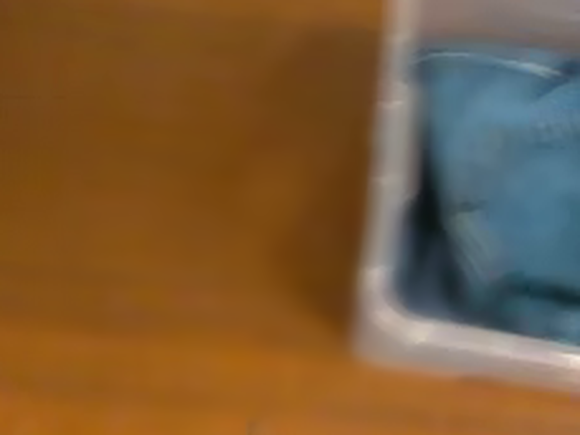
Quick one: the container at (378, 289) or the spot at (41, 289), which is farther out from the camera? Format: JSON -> {"answer": "spot at (41, 289)"}
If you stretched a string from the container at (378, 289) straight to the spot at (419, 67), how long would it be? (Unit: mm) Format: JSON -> {"answer_mm": 180}
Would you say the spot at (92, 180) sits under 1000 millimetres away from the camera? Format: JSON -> {"answer": true}
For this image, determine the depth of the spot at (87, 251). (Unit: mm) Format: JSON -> {"answer_mm": 571}
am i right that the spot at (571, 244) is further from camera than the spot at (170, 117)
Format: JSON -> {"answer": false}
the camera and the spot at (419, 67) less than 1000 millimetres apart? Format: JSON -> {"answer": true}
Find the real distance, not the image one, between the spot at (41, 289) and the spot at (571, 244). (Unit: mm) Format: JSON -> {"answer_mm": 345}
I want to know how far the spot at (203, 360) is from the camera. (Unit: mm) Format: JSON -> {"answer_mm": 552}
